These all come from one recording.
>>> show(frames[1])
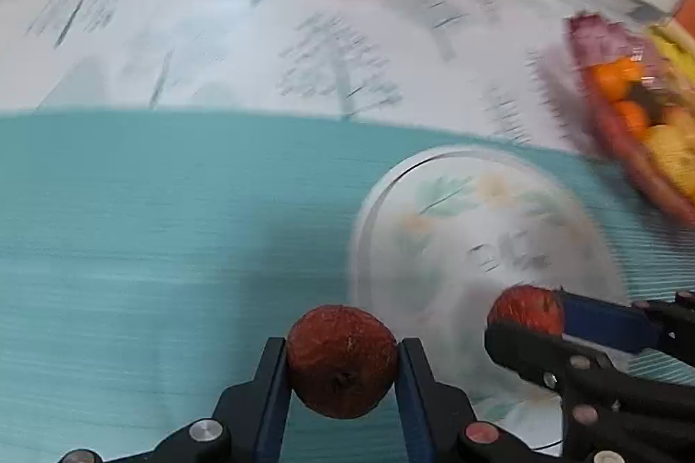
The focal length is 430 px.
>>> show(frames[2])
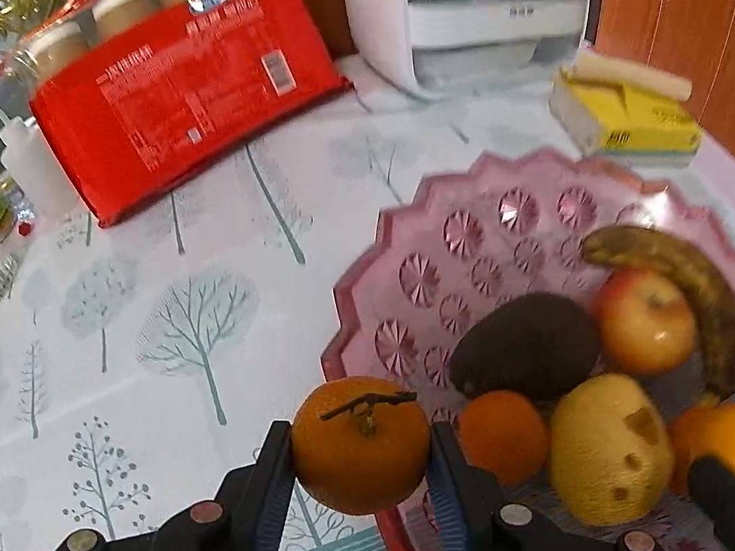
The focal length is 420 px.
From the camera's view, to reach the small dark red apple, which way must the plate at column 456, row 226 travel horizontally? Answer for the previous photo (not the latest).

Left.

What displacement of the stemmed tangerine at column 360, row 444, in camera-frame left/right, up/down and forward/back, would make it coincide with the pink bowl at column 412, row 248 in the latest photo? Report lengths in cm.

Right: 3.0 cm; up: 7.2 cm; forward: 12.5 cm.

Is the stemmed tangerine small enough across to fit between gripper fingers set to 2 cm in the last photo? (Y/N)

N.

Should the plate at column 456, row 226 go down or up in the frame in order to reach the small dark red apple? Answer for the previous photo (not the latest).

Down.

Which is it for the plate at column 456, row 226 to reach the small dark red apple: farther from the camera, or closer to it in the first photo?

Closer.

